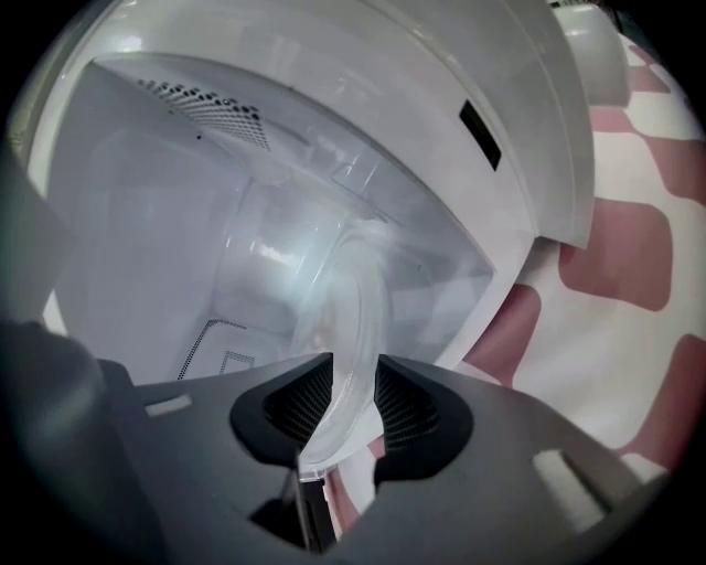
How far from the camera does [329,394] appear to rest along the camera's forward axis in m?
0.096

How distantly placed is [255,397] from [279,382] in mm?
13

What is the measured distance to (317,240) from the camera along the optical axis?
0.995ft

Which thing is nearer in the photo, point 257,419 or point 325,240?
point 257,419

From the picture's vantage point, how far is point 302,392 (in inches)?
2.72

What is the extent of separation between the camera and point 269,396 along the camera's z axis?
0.167ft

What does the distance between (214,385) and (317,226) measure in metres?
0.282

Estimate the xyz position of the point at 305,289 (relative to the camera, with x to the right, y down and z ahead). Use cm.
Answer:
(-10.1, 2.1, 33.1)

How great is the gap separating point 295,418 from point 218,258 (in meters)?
0.313

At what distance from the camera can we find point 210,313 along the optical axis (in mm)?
283

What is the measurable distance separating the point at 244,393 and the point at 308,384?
32 mm

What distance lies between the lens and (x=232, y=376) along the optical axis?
0.059 meters

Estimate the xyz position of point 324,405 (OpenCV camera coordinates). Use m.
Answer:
(-0.019, 0.080, 0.090)

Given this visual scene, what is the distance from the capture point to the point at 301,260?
316 millimetres

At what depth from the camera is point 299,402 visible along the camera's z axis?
0.216ft

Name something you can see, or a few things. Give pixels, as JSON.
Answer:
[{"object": "plate", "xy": [344, 321]}]
